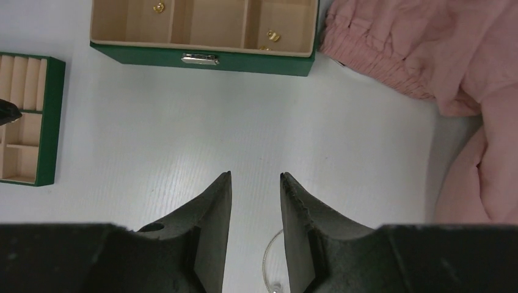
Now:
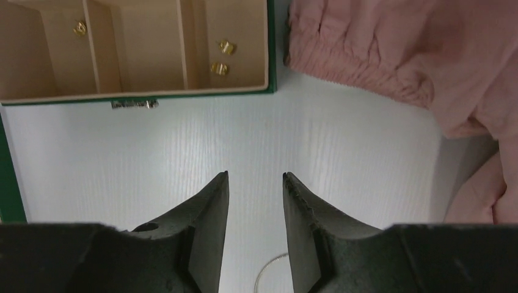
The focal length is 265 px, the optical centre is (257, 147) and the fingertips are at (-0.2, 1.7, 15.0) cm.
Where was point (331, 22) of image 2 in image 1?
[359, 21]
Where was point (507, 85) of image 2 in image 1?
[485, 55]
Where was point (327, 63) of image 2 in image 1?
[352, 52]
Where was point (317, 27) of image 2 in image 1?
[348, 23]
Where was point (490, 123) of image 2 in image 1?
[474, 86]
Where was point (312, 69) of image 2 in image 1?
[340, 56]
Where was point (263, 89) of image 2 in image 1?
[307, 56]
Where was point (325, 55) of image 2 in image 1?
[351, 46]
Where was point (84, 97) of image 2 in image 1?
[159, 45]
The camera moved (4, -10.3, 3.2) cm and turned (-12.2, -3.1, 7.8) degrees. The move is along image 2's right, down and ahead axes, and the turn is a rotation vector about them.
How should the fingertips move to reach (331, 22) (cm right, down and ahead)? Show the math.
Match in image 1: (359, 21)
Lens distortion: small
Corrected for the turn = (359, 21) rotated by (12.2, 3.1, -7.8) degrees = (367, -78)
Shift in y = -78 − 22 = -100 px
Pixels from centre = -78 − 147 = -225 px
Depth = (focal length × move down − pixels from centre × move ahead) ÷ shift = (265 × (-10.3) − (-225) × 3.2) ÷ (-100) = (-2729.5 − (-720)) ÷ (-100) = -2009.5 ÷ (-100) = 20.1 cm
Right of the camera = (x − centre x) × depth ÷ focal length = (331 − 257) × 20.1 ÷ 265 = 5.6 cm
Down from the camera = (y − centre y) × depth ÷ focal length = (22 − 147) × 20.1 ÷ 265 = -9.5 cm
From the fingertips = (right, down, depth) − fingertips = (5.6, -9.5, 20.1) − (-0.2, 1.7, 15.0) = (5.8, -11.2, 5.1) cm
Between the fingers? no
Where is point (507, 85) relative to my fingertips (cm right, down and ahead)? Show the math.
Match in image 1: (485, 55)
Lens distortion: small
Corrected for the turn = (485, 55) rotated by (12.2, 3.1, -7.8) degrees = (521, -60)
Shift in y = -60 − 85 = -145 px
Pixels from centre = -60 − 147 = -207 px
Depth = (focal length × move down − pixels from centre × move ahead) ÷ shift = (265 × (-10.3) − (-207) × 3.2) ÷ (-145) = (-2729.5 − (-662.4)) ÷ (-145) = -2067.1 ÷ (-145) = 14.3 cm
Right of the camera = (x − centre x) × depth ÷ focal length = (507 − 257) × 14.3 ÷ 265 = 13.5 cm
Down from the camera = (y − centre y) × depth ÷ focal length = (85 − 147) × 14.3 ÷ 265 = -3.3 cm
From the fingertips = (right, down, depth) − fingertips = (13.5, -3.3, 14.3) − (-0.2, 1.7, 15.0) = (13.7, -5.0, -0.7) cm
Between the fingers? no
